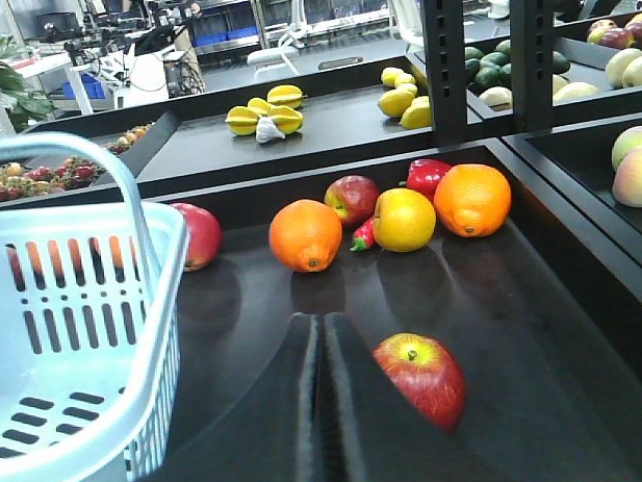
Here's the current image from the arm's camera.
the spot at (481,236) or the spot at (263,470) farther away	the spot at (481,236)
the spot at (513,448) observed depth	39.2 cm
the spot at (516,349) range from camera	48.1 cm
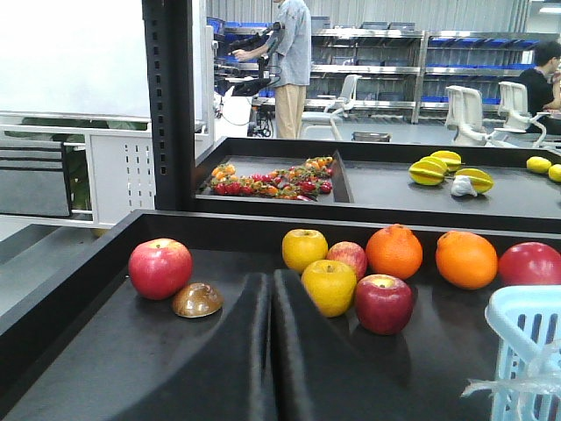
the spot at (472,139) or the spot at (340,352) farther away	the spot at (472,139)
the spot at (330,150) observed depth	158.7 cm
the spot at (401,313) range from camera	58.7 cm
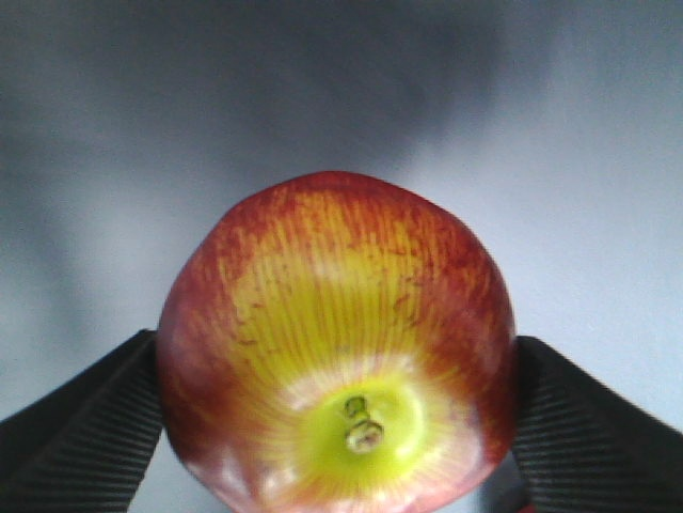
the spot at (656,223) observed depth	23.1 cm
the spot at (615,190) range from camera	22.9 cm
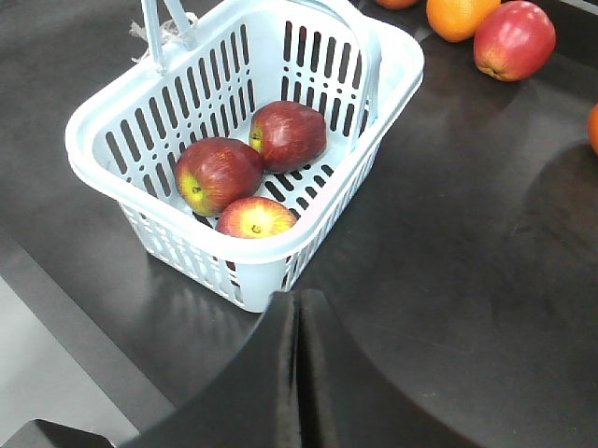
the spot at (157,349) observed depth	37.6 cm
the spot at (478,75) range from camera	60.9 cm
